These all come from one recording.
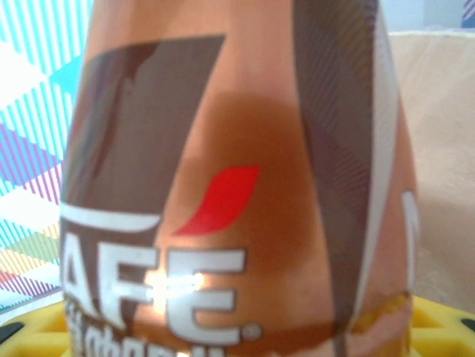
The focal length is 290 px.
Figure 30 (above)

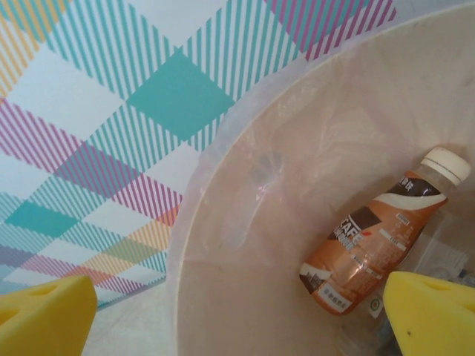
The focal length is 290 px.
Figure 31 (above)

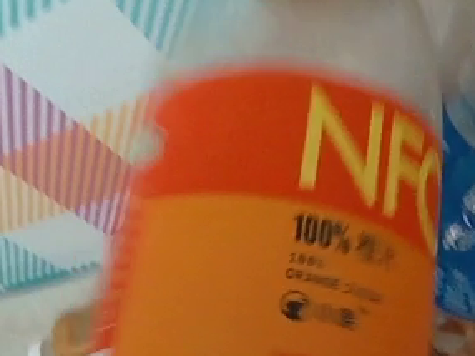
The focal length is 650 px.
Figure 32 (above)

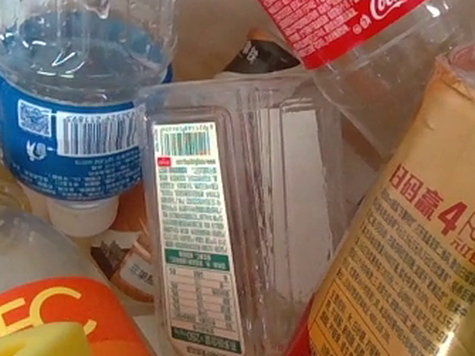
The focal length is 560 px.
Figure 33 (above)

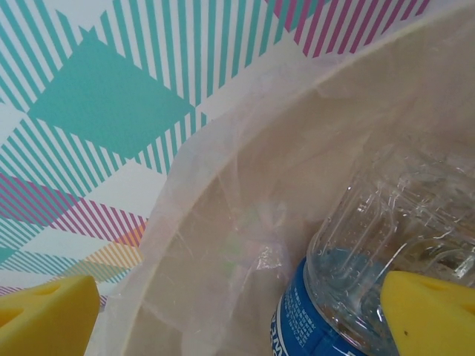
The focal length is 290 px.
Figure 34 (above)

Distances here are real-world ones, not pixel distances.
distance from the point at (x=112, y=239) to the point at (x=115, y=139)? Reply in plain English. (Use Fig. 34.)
Straight-line distance, the point at (x=112, y=239) to the point at (x=115, y=139): 21.1 centimetres.

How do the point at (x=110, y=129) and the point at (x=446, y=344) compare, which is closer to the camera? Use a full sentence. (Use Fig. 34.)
Out of the point at (x=110, y=129) and the point at (x=446, y=344), closest to the camera is the point at (x=446, y=344).

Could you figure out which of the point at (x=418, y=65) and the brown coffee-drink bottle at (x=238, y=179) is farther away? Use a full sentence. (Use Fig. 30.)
Of the point at (x=418, y=65) and the brown coffee-drink bottle at (x=238, y=179), the one sitting further away is the point at (x=418, y=65).

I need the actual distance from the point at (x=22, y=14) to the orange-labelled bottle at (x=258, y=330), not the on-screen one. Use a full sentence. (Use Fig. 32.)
Taking depth into account, the point at (x=22, y=14) and the orange-labelled bottle at (x=258, y=330) are 31.8 centimetres apart.

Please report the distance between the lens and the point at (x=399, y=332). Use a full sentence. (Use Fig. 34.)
The point at (x=399, y=332) has a depth from the camera of 8.5 centimetres.

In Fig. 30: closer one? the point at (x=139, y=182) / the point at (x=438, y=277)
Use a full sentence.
Between the point at (x=438, y=277) and the point at (x=139, y=182), the nearer to the camera turns out to be the point at (x=139, y=182).

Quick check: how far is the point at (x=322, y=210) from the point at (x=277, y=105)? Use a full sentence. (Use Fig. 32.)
The estimated distance from the point at (x=277, y=105) to the point at (x=322, y=210) is 2.0 centimetres.

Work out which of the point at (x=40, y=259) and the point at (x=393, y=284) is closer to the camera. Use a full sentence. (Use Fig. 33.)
Comparing the point at (x=40, y=259) with the point at (x=393, y=284), the nearer to the camera is the point at (x=393, y=284).

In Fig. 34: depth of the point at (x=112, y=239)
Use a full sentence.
The point at (x=112, y=239) has a depth from the camera of 40.8 centimetres.

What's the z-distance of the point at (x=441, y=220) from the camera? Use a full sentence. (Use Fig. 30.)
From where the picture was taken, the point at (x=441, y=220) is about 26.4 centimetres away.

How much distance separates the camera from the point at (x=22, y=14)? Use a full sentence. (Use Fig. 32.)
Along the camera's viewing axis, the point at (x=22, y=14) is 36.5 centimetres out.

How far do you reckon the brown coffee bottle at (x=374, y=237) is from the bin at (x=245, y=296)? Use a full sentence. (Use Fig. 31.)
In the real scene, the brown coffee bottle at (x=374, y=237) and the bin at (x=245, y=296) are separated by 11.6 centimetres, point to point.

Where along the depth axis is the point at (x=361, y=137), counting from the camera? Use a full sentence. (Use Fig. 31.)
The point at (x=361, y=137) has a depth from the camera of 24.1 centimetres.

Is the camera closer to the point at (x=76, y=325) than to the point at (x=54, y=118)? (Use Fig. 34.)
yes

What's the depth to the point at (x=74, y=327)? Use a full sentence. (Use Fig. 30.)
From the lens, the point at (x=74, y=327) is about 5.8 centimetres away.

